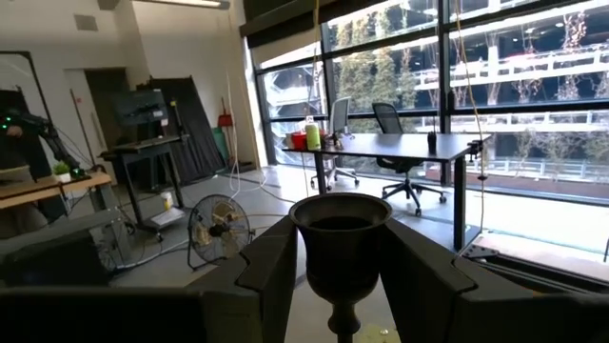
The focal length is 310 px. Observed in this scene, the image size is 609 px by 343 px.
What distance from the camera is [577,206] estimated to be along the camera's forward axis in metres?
2.80

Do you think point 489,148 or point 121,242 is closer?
point 121,242

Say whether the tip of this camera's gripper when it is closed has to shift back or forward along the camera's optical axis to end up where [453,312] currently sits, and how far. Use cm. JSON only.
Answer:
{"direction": "back", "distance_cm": 5.1}

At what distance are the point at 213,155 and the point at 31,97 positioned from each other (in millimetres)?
2384

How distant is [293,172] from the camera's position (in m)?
4.95

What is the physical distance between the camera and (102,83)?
4.45 m

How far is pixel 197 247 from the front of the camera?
8.253 ft

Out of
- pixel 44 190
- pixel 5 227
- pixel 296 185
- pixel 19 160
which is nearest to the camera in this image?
pixel 44 190

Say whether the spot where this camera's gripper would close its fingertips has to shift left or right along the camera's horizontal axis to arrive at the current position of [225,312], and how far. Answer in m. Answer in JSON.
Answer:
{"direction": "left", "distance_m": 0.021}

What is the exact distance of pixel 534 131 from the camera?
2.99 meters

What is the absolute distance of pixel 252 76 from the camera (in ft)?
17.16

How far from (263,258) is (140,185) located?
4.57 m

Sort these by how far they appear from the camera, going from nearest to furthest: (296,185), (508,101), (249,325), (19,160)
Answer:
(249,325), (19,160), (508,101), (296,185)

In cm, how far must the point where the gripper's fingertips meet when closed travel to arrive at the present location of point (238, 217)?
244.1

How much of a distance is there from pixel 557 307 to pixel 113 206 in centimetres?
314.5

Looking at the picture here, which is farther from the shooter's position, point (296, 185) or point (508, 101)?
point (296, 185)

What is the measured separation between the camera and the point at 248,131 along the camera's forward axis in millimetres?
5307

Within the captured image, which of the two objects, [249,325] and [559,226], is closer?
[249,325]

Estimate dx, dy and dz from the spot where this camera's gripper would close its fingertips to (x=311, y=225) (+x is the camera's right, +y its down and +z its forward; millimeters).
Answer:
(-9, -1, 1)

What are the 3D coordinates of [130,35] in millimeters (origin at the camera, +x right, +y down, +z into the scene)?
(-2526, -1986, 4367)

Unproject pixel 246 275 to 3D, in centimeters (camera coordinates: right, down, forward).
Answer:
(-1.2, 2.1, 6.4)

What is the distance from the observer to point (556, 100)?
9.245ft

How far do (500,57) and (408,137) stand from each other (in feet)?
4.50

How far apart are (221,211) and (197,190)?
238.8 centimetres

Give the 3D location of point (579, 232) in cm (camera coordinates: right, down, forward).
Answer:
(212.9, 44.9, 238.7)

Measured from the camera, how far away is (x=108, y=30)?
14.552 feet

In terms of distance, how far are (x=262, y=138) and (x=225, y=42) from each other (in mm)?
1706
